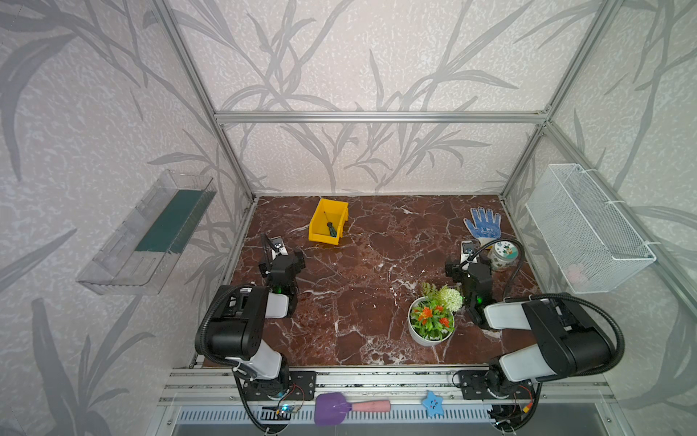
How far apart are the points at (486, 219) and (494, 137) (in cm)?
33.5
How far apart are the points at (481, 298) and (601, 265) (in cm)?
28.3
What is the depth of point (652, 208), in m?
0.639
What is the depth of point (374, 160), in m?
1.139
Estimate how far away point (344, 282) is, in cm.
96.1
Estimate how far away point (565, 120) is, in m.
0.912
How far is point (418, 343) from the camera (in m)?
0.808
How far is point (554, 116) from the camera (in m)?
0.945
